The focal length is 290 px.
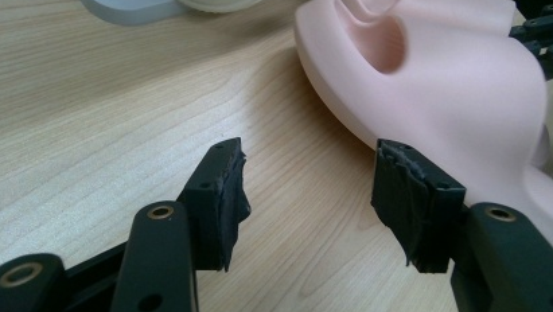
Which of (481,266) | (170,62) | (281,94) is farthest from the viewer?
(281,94)

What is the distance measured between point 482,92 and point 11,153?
9.77 inches

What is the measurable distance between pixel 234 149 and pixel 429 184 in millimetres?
59

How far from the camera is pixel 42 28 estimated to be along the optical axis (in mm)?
157

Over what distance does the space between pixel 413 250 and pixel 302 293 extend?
101mm

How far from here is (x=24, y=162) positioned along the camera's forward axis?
13.3 centimetres

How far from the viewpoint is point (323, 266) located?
0.171 metres

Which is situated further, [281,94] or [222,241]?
[281,94]

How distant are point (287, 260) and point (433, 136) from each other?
0.112m

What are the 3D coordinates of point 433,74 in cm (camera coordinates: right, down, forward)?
(9.6, -5.0, 17.6)

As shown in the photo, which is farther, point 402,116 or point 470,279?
point 402,116

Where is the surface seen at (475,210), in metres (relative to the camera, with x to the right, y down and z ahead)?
(0.047, 0.013, 0.068)

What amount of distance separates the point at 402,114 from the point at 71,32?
0.192m

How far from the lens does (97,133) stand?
0.149 metres

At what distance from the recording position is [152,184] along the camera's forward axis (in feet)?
0.494

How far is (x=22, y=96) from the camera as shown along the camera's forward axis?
5.59 inches

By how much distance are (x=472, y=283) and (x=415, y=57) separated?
0.153m

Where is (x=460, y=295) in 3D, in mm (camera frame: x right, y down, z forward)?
(44, 33, 69)

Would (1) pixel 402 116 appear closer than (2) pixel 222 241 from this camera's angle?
No

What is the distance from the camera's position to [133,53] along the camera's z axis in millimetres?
172

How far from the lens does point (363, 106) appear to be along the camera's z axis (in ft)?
0.552

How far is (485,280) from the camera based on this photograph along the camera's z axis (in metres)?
0.063

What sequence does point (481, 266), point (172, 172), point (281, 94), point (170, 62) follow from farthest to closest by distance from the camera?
point (281, 94) > point (170, 62) > point (172, 172) > point (481, 266)
